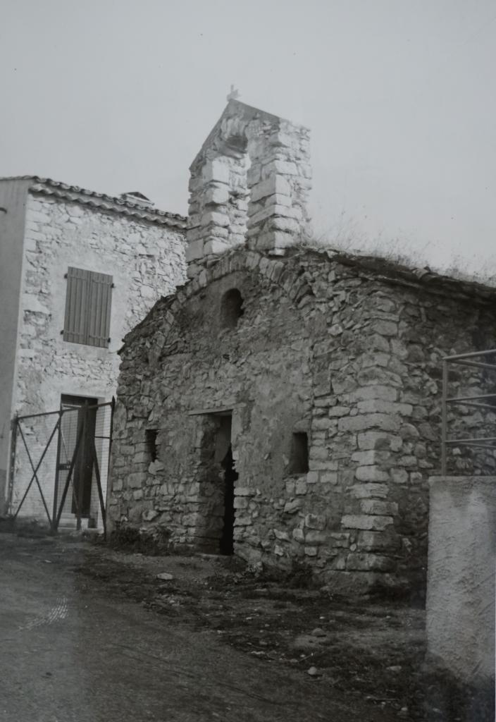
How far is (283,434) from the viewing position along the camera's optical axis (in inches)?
312

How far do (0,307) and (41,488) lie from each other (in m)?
3.00

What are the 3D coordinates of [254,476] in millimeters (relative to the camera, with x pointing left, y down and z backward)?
(-70, 1208, -8250)

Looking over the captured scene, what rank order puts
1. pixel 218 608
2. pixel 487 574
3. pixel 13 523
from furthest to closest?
1. pixel 13 523
2. pixel 218 608
3. pixel 487 574

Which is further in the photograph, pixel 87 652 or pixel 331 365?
pixel 331 365

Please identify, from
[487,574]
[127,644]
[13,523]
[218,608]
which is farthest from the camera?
[13,523]

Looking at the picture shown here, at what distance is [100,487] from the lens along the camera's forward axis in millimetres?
11117

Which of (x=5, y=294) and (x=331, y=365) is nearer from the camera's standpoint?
(x=331, y=365)

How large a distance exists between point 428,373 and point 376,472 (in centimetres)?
113

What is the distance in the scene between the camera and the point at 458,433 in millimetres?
7461

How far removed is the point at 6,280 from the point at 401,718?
9639 mm

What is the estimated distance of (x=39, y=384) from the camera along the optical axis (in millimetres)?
12828

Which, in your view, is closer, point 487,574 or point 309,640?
point 487,574

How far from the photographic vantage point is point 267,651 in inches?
200

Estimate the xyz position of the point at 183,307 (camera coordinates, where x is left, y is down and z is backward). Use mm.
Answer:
(819, -676, -9992)

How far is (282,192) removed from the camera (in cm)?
897

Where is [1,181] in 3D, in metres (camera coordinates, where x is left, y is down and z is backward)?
(3.37, -2.44, -10.72)

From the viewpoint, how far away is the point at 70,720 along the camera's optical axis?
347 cm

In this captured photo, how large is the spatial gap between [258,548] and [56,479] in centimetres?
496

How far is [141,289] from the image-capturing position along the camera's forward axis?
13750 millimetres

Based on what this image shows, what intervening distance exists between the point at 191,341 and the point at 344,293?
278cm

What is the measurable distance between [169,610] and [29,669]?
2.22m

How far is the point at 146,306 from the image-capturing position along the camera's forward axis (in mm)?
13781
